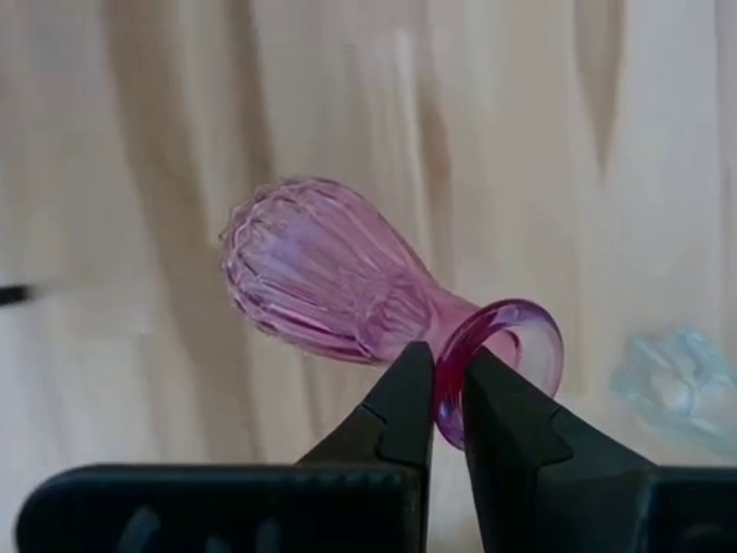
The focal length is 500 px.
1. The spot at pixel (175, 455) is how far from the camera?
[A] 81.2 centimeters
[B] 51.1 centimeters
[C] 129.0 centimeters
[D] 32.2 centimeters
D
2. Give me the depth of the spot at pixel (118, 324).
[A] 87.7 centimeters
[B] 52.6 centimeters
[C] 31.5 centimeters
C
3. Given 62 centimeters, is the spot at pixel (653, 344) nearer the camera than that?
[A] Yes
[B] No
A
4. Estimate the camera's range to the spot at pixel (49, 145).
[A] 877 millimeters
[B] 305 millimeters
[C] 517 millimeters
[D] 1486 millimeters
B
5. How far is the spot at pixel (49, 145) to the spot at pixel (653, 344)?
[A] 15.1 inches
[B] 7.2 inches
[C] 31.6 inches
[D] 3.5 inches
A
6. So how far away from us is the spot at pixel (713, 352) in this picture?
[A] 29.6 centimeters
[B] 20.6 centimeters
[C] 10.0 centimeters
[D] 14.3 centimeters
A
